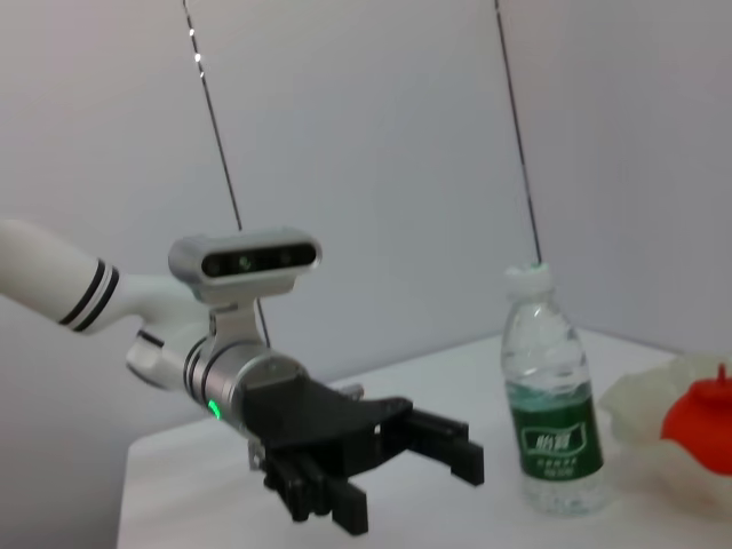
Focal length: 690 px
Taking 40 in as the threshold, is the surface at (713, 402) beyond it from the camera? no
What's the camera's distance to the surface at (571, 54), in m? about 0.843 m
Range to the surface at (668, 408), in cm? about 55.5 cm
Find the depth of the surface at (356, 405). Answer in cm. about 39.9 cm
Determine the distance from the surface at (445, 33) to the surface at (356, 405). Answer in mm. about 691 mm
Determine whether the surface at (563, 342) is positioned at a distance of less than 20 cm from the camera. no
